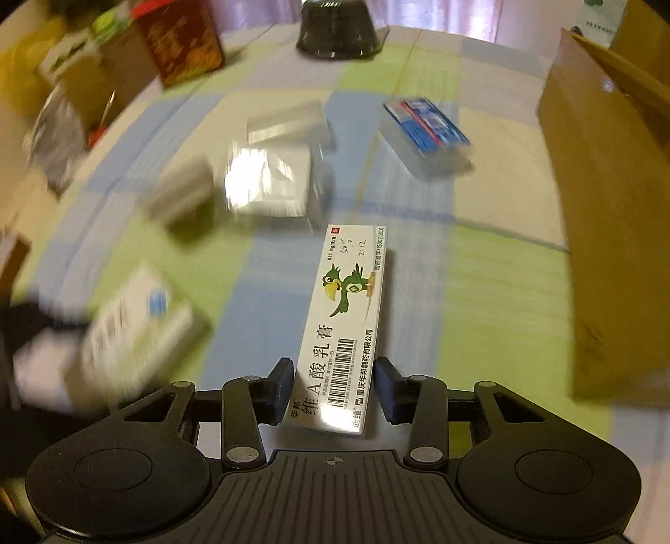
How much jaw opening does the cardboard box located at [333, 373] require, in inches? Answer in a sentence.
A grasp on the cardboard box located at [333, 373] requires a jaw opening of about 1.3 in.
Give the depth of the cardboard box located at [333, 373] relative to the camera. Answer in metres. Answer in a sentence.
The z-distance from the camera to the cardboard box located at [333, 373] is 0.128 m.
